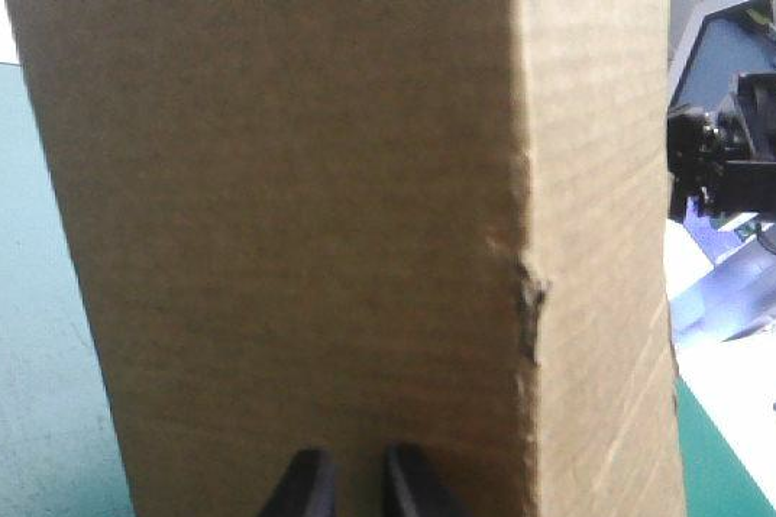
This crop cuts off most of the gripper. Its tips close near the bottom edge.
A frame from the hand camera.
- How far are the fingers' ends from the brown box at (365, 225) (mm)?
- 46 mm.
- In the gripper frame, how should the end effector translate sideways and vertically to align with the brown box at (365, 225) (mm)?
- Right by 1 mm, then up by 45 mm.
